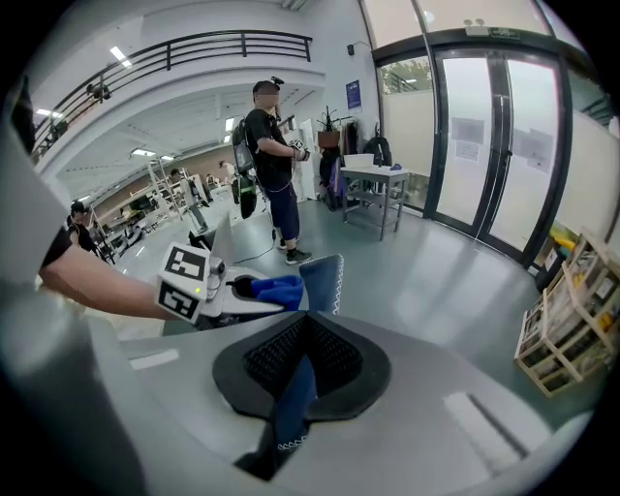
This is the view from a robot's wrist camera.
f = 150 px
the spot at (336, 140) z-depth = 2046 millimeters
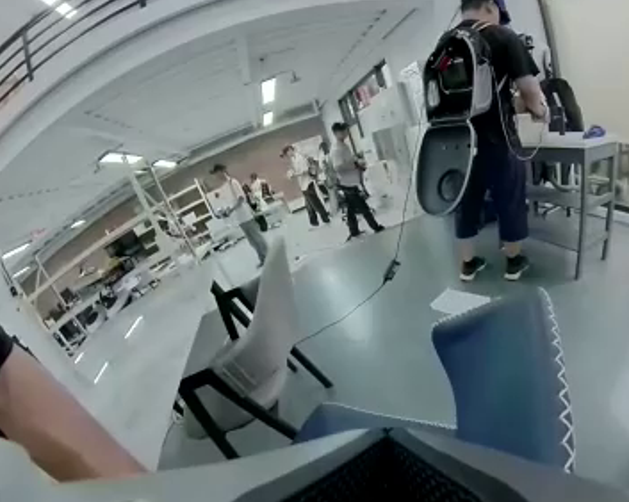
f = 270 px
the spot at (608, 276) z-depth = 963 millimeters
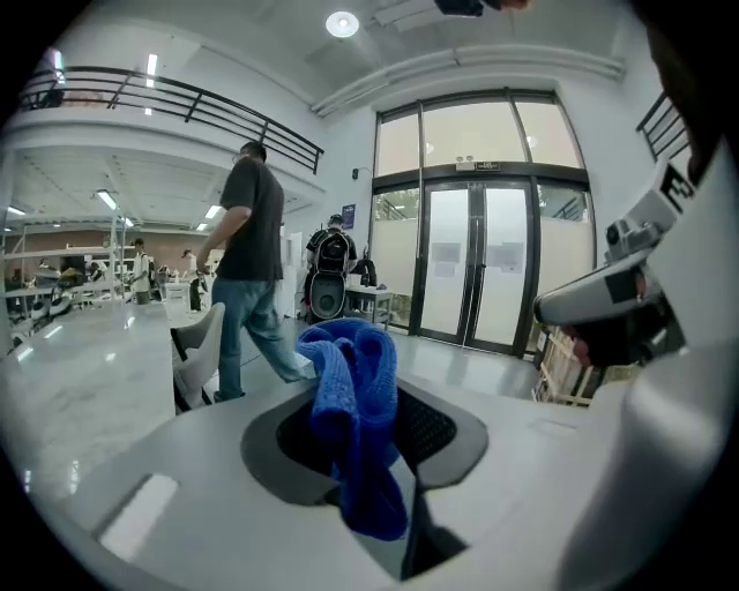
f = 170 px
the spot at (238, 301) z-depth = 769 millimeters
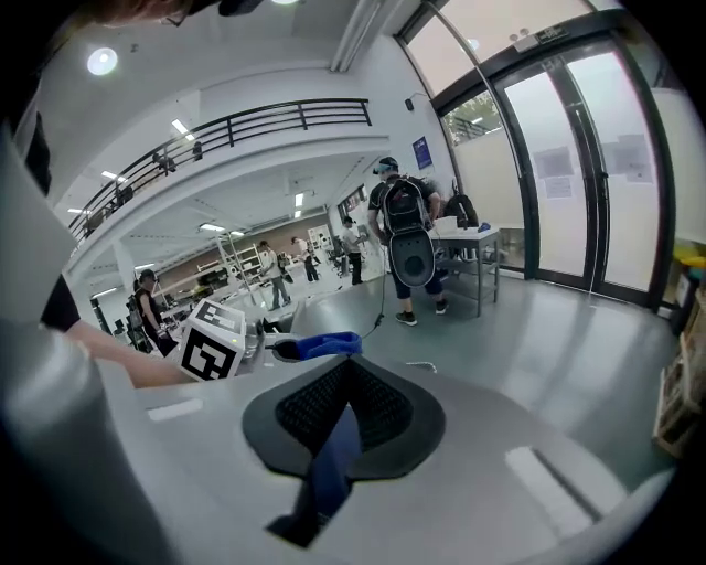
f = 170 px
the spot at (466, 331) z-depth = 1275 millimeters
